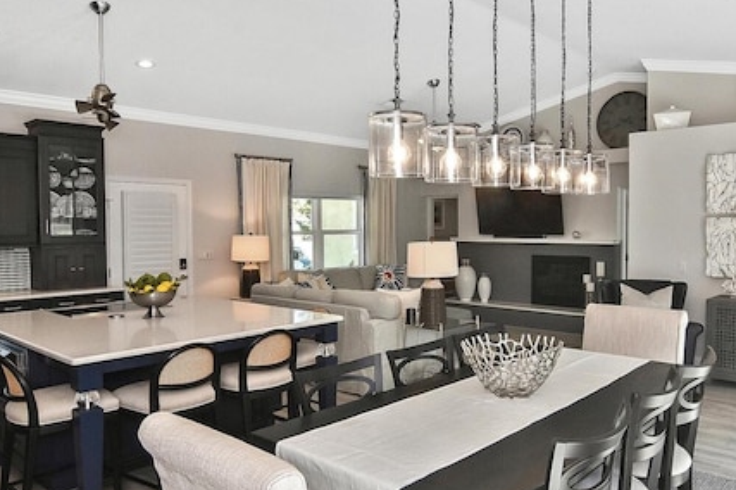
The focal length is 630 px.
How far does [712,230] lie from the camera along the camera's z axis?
232 inches

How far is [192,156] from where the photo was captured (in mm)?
7739

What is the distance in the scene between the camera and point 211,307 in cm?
486

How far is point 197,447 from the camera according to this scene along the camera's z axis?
1505mm

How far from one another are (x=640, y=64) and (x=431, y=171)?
17.3 feet

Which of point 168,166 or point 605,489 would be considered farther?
point 168,166

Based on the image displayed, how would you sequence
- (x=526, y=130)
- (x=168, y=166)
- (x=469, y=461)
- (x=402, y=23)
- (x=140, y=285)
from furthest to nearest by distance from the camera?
(x=526, y=130), (x=168, y=166), (x=402, y=23), (x=140, y=285), (x=469, y=461)

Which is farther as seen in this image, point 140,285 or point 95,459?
point 140,285

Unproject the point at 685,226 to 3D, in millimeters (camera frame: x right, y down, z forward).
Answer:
(3232, -185, 6148)

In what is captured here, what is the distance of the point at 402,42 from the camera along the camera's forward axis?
21.1 ft

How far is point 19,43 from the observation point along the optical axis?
220 inches

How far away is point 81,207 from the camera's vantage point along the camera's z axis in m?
6.66

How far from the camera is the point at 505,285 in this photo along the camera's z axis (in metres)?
9.39

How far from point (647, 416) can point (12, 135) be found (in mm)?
6119

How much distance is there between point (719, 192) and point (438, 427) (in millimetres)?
4911

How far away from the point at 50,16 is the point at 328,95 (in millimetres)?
3138

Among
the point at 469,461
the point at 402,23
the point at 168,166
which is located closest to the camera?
the point at 469,461

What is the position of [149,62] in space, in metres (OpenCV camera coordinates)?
(-2.04, -1.71, 6.22)

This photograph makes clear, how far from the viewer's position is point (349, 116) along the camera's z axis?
8.45m

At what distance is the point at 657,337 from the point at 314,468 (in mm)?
2401

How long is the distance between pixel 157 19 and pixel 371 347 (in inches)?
129

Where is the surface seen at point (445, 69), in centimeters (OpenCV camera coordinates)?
(89, -199, 714)

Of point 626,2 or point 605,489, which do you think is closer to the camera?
point 605,489
